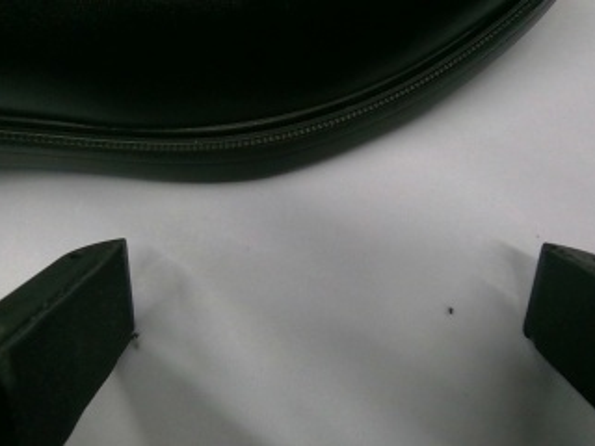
What's the distance to the spot at x=313, y=227 from the camera position, in cm? No need to be exact.

14 cm

Quick check: how far is the spot at x=294, y=223 from the spot at x=257, y=318, in cm? No need to be exact.

4 cm

between the spot at x=294, y=223 and the spot at x=173, y=402 which is further from camera

the spot at x=294, y=223

How far does the spot at x=421, y=402 lie from the point of view of this shot, in cm? No need to be exact.

12 cm

What is the distance between the camera and the spot at x=177, y=385, in cm? No need to be exact.

12 cm

The spot at x=257, y=318 — depth, in cm? No need to be exact.

13 cm

i need the depth for the spot at x=238, y=283
Report lengths in cm. No need to be exact.

13 cm

